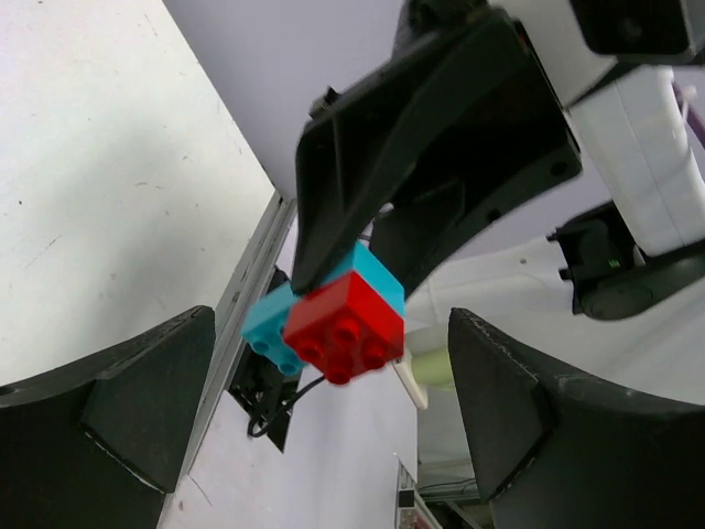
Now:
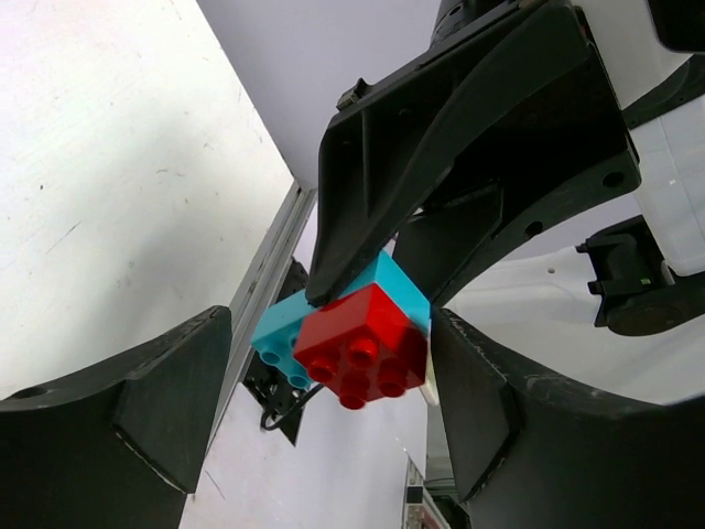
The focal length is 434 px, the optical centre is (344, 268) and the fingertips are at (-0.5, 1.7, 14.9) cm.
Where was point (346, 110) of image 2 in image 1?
[318, 117]
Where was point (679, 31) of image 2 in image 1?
[602, 38]
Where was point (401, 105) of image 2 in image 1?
[368, 110]
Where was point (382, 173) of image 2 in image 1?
[355, 172]
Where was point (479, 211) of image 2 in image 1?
[444, 203]
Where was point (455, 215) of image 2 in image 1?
[422, 208]
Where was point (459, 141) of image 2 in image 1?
[421, 140]
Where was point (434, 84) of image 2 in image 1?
[395, 90]
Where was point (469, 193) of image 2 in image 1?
[435, 188]
